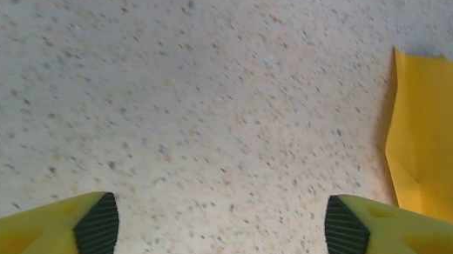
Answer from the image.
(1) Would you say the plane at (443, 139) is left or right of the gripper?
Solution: The answer is right.
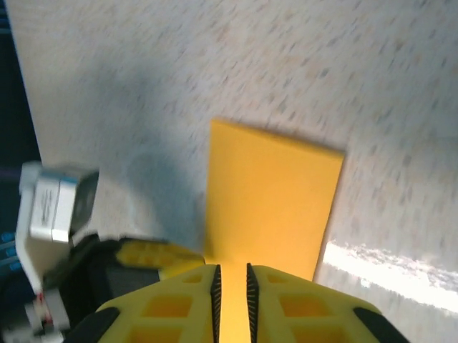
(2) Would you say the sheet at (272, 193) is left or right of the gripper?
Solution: The answer is right.
